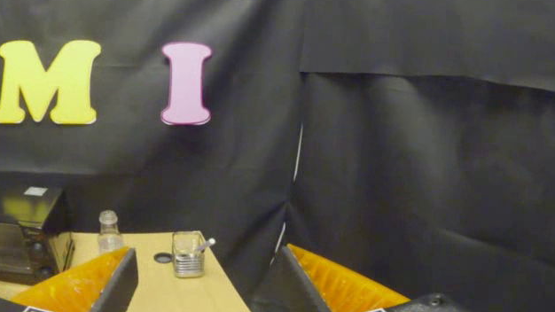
**Question:** At what distance from the camera does point 257,34 appear in centimetres? No need to be exact. Tell me briefly.
**Answer:** Point 257,34 sits about 99 cm away.

**Question:** Need to know if point 410,241 is further from the camera than point 111,227. True or false?
**Answer:** True

**Question:** Between point 327,149 and point 153,262, what's closest to the camera? Tell me briefly.
**Answer:** Point 153,262, by the look of it.

**Question:** What is the distance between the camera and point 246,227 in centimetres? No need to be exact. Tell me briefly.
**Answer:** Point 246,227 sits about 108 cm away.

**Question:** Estimate the camera's range to point 147,105. (in centimetres) No need to be exact. Tell me briefly.
**Answer:** It's roughly 82 cm from the lens.

**Question:** What distance separates point 257,34 from point 246,227 in centimetres? No need to be exact. Tell me briefly.
**Answer:** roughly 84 cm

**Question:** I want to know how far point 153,262 is from point 147,105. (in centimetres) No need to be exact. Tell me briefly.
**Answer:** I'd say 54 cm.

